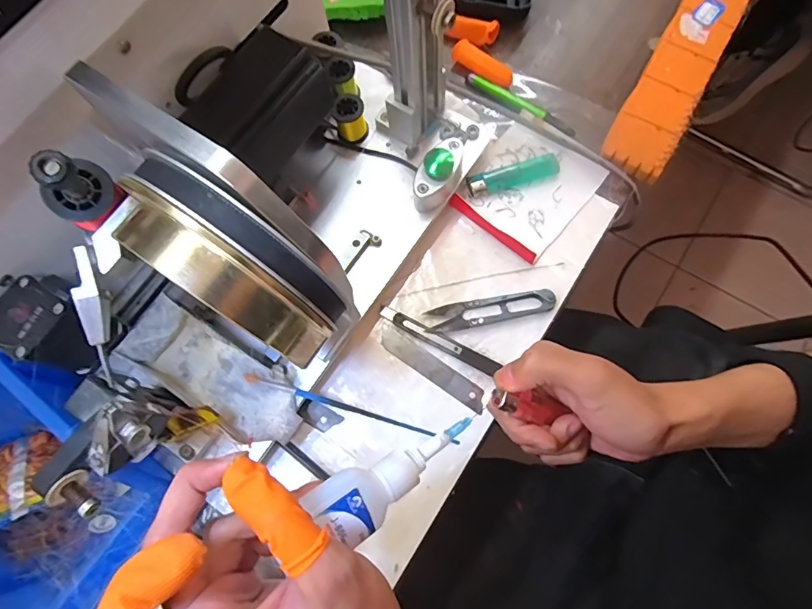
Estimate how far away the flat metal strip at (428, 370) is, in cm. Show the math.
Opposite edges: (381, 331), (483, 405)
True size across the line of sight: about 9.9 cm
Apparent size = sqrt((483 - 381)^2 + (405 - 331)^2) = 126 px
Focal length: about 460 px
Depth = focal length * true size / apparent size = 460 * 9.9 / 126 = 36.1 cm
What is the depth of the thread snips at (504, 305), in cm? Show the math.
Opposite edges: (424, 314), (552, 292)
True size across the line of sight: about 10.4 cm
Apparent size = sqrt((552 - 424)^2 + (314 - 292)^2) = 130 px
Depth = focal length * true size / apparent size = 460 * 10.4 / 130 = 36.8 cm
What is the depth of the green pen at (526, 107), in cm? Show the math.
Opposite edges: (465, 77), (574, 131)
True size across the line of sight: about 11.1 cm
Apparent size = sqrt((574 - 465)^2 + (131 - 77)^2) = 122 px
Depth = focal length * true size / apparent size = 460 * 11.1 / 122 = 41.9 cm
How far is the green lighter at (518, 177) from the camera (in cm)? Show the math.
Opposite edges: (468, 189), (559, 162)
True size across the line of sight: about 8.3 cm
Apparent size = sqrt((559 - 468)^2 + (189 - 162)^2) = 95 px
Depth = focal length * true size / apparent size = 460 * 8.3 / 95 = 40.2 cm
